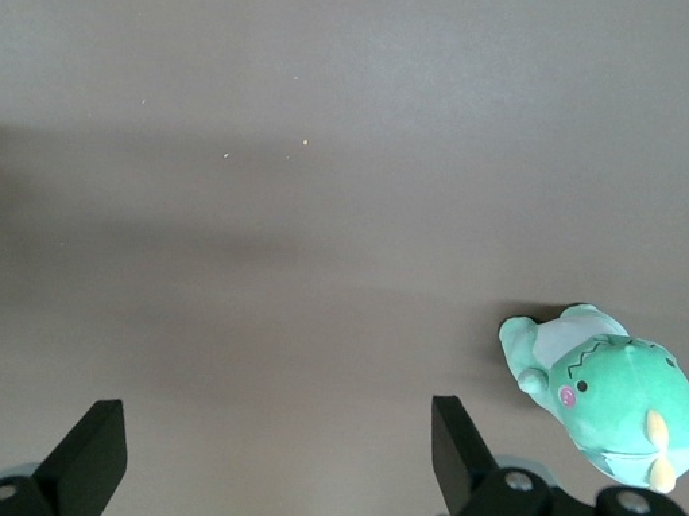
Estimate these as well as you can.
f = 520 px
What's the grasp width for the plush toy at [616, 390]? Answer in cm. Roughly is fine.
About 9 cm.
Give the depth of the plush toy at [616, 390] relative to the camera. Answer in cm. Roughly is fine.
Its depth is about 38 cm.
